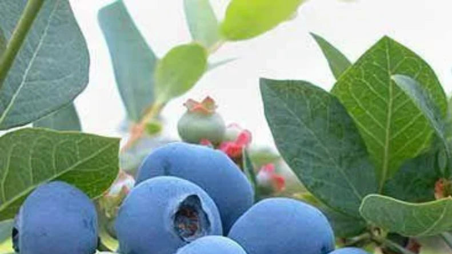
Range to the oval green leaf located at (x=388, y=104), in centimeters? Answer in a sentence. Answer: The distance between the lens and the oval green leaf located at (x=388, y=104) is 25 cm.
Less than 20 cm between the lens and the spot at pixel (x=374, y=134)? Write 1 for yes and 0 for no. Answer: 0
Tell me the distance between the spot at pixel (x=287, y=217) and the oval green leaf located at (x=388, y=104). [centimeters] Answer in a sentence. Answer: From the spot at pixel (x=287, y=217) to the oval green leaf located at (x=388, y=104) it is 3 cm.
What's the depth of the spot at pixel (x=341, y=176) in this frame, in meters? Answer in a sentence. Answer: Measured from the camera, the spot at pixel (x=341, y=176) is 0.25 m away.
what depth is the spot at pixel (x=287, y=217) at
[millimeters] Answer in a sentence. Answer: The spot at pixel (x=287, y=217) has a depth from the camera of 233 mm.
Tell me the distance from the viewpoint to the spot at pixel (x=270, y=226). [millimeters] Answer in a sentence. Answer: The spot at pixel (x=270, y=226) has a depth from the camera of 233 mm.
